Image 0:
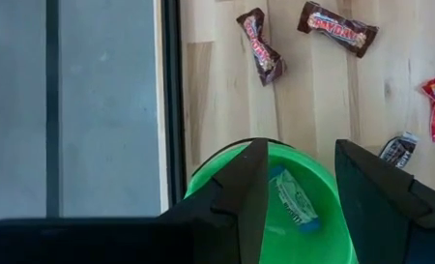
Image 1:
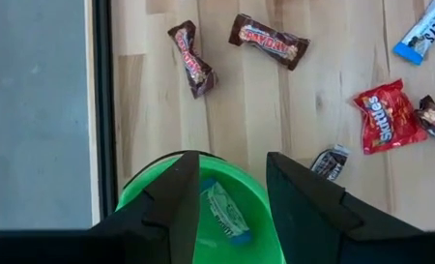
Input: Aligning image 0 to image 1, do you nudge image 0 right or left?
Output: Left
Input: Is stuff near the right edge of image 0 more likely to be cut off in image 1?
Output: No
